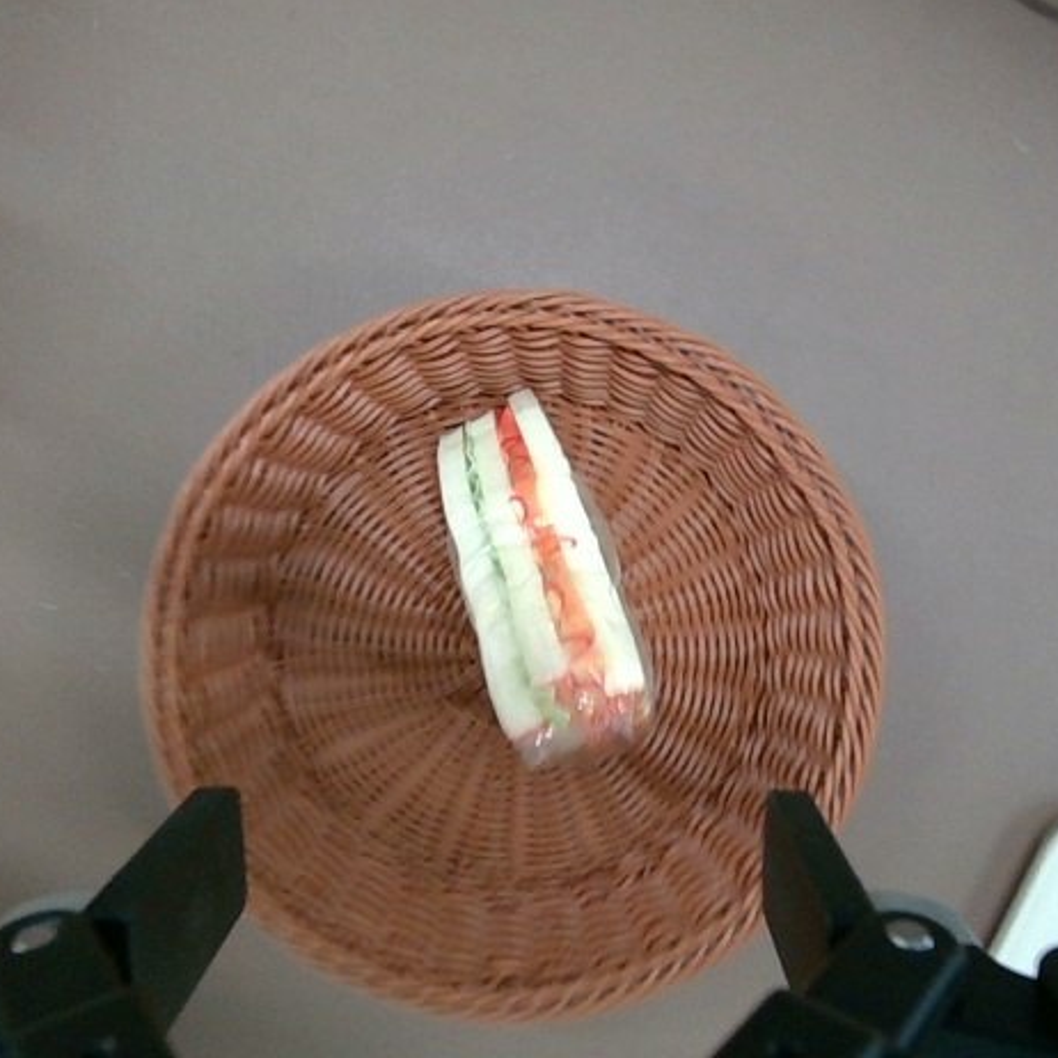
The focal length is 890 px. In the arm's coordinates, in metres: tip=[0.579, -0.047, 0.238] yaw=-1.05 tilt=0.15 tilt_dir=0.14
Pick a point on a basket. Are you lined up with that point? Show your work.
Basket: pixel (225, 555)
Going straight down, the gripper lands at: (516, 678)
Gap right in the picture ~ -0.118 m
Gap up in the picture ~ 0.034 m
Picture right, in the arm's axes = (cos(yaw), sin(yaw)) = (cos(-1.05), sin(-1.05)) = (0.498, -0.867)
Picture up, in the arm's axes = (-sin(yaw), cos(yaw)) = (0.867, 0.498)
Move = gap right * picture right + gap up * picture up = -0.118 * (0.498, -0.867) + 0.034 * (0.867, 0.498) = (-0.029, 0.119) m
New position = tip + move = (0.579, -0.047) + (-0.029, 0.119) = (0.550, 0.072) m
Length of the move = sqrt((-0.029)**2 + 0.119**2) = 0.122 m
Lined up (within 0.02 m)? 0.122 >= 0.02, so no
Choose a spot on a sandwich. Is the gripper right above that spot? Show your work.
Sandwich: pixel (537, 582)
Going straight down, the gripper lands at: (516, 678)
Gap right in the picture ~ 0.007 m
Gap up in the picture ~ 0.028 m
Picture right, in the arm's axes = (cos(yaw), sin(yaw)) = (cos(-1.05), sin(-1.05)) = (0.498, -0.867)
Picture up, in the arm's axes = (-sin(yaw), cos(yaw)) = (0.867, 0.498)
Move = gap right * picture right + gap up * picture up = 0.007 * (0.498, -0.867) + 0.028 * (0.867, 0.498) = (0.028, 0.008) m
New position = tip + move = (0.579, -0.047) + (0.028, 0.008) = (0.607, -0.039) m
Length of the move = sqrt(0.028**2 + 0.008**2) = 0.029 m
Lined up (within 0.02 m)? 0.029 >= 0.02, so no
